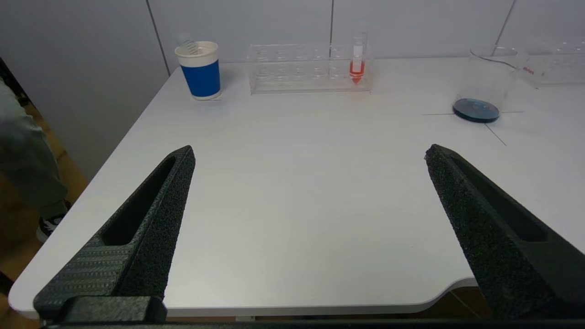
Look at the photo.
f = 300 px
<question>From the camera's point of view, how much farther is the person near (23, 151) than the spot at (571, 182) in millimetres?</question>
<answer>589</answer>
